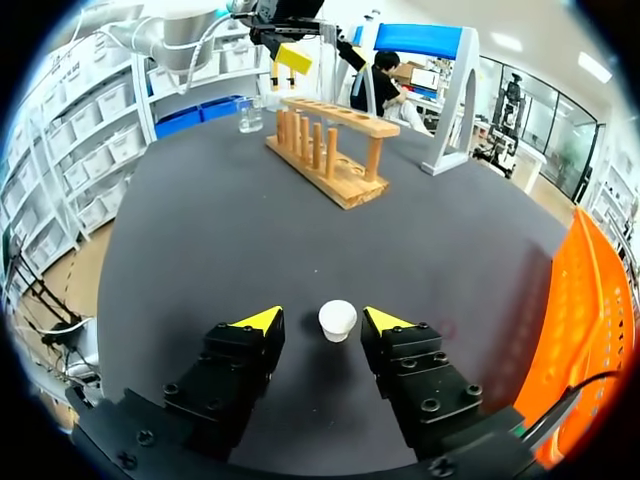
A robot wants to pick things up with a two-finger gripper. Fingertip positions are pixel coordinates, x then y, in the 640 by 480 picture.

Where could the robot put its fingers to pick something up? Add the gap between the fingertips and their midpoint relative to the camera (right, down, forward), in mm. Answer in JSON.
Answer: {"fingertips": [[302, 322], [368, 333]], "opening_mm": 43, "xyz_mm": [7, 61, 126]}

